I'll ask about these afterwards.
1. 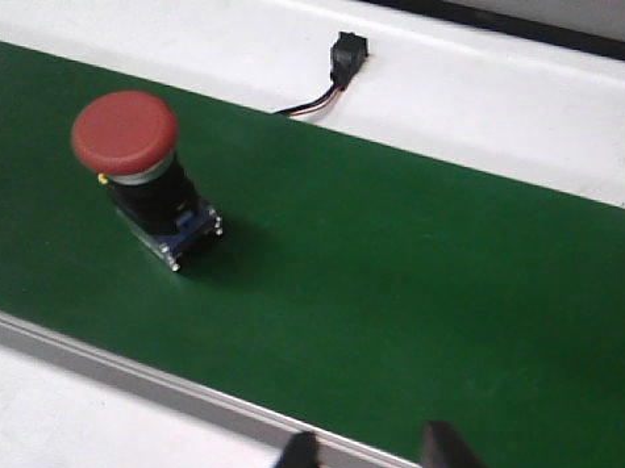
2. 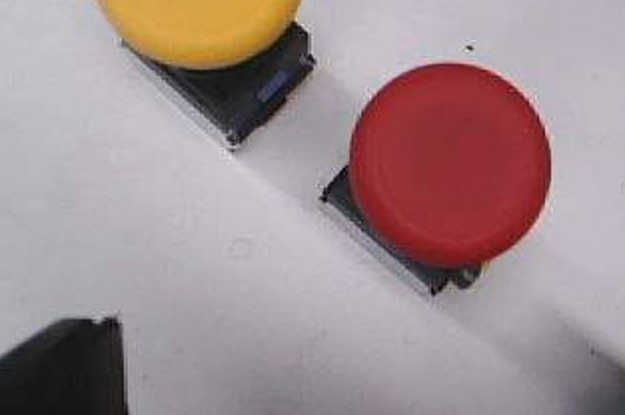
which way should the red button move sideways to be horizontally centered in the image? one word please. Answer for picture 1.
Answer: Right.
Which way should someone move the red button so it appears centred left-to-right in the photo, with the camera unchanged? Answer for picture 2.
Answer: Left.
